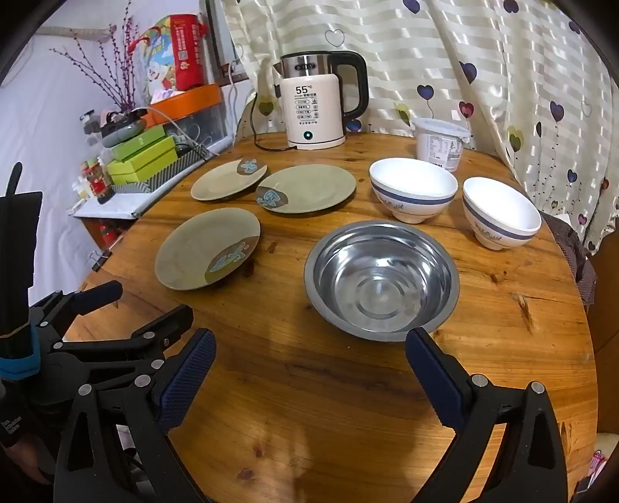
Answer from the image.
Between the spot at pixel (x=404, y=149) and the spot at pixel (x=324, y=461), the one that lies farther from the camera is the spot at pixel (x=404, y=149).
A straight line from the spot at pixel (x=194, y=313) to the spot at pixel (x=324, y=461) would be 18.4 centimetres long.
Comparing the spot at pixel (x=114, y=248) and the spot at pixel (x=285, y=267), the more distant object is the spot at pixel (x=114, y=248).
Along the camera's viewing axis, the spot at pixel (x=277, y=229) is 30.1 centimetres out.
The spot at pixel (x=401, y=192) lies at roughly 22.6 centimetres from the camera.
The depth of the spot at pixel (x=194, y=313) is 22.2 centimetres.
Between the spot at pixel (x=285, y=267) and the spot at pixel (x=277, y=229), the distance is 6.9 centimetres.
